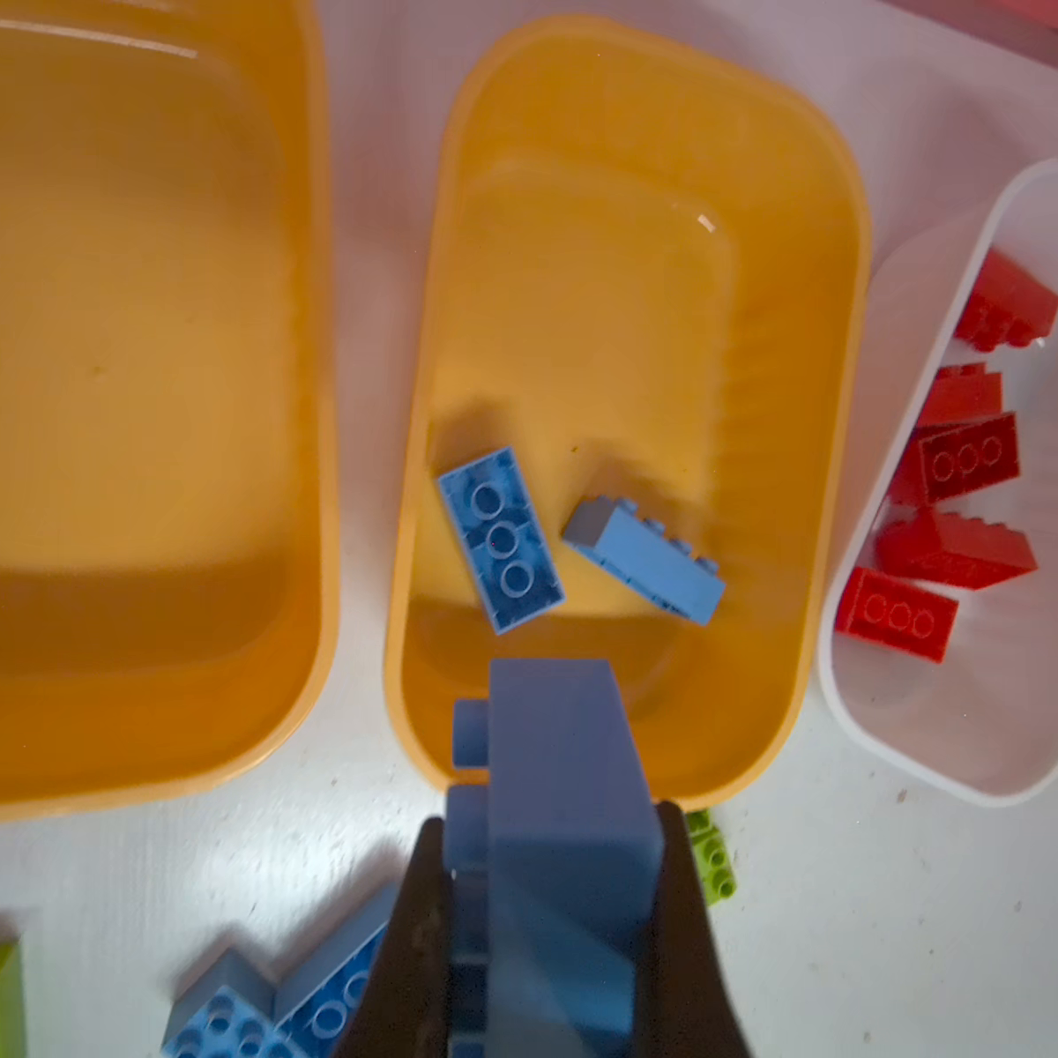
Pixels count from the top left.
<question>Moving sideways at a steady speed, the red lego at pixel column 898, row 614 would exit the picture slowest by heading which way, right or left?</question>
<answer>left</answer>
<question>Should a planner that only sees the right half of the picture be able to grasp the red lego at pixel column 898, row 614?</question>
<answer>yes</answer>
